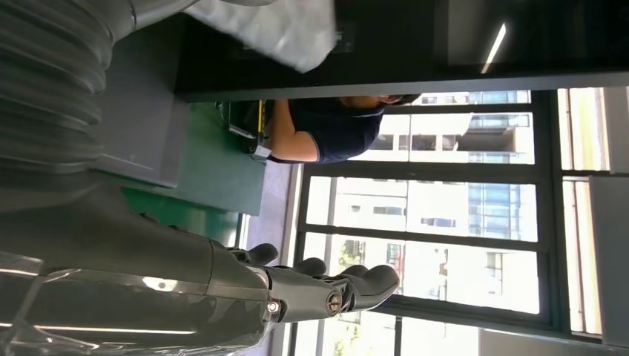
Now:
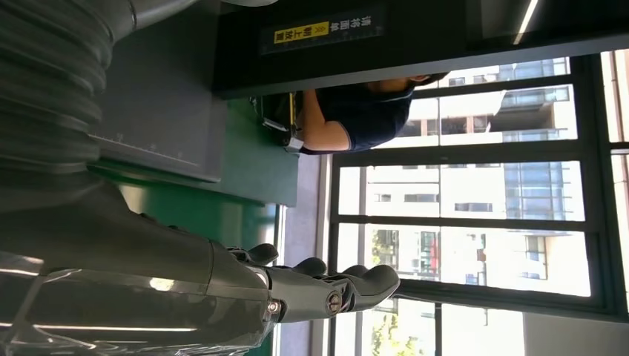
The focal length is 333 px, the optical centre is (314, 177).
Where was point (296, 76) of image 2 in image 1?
[266, 85]
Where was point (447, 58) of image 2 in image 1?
[416, 80]
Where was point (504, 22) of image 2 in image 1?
[472, 52]
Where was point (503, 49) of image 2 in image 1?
[470, 77]
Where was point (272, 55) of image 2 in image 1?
[241, 61]
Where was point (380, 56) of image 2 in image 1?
[350, 73]
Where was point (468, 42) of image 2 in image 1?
[436, 67]
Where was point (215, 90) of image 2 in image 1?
[178, 93]
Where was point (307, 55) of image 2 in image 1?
[276, 65]
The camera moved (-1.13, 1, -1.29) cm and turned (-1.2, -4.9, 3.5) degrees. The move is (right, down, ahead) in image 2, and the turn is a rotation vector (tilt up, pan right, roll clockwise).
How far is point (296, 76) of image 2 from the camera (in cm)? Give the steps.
Match in image 1: (266, 85)
Lens distortion: small
Corrected for the turn = (266, 85) rotated by (1.2, 4.9, -3.5) degrees = (289, 81)
Shift in x = 289 - 296 = -7 px, too small to triangulate
Estimated depth: about 44.0 cm
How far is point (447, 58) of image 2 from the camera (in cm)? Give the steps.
Match in image 1: (416, 80)
Lens distortion: small
Corrected for the turn = (416, 80) rotated by (1.2, 4.9, -3.5) degrees = (442, 62)
Shift in x = 442 - 447 = -5 px, too small to triangulate
Estimated depth: about 35.4 cm
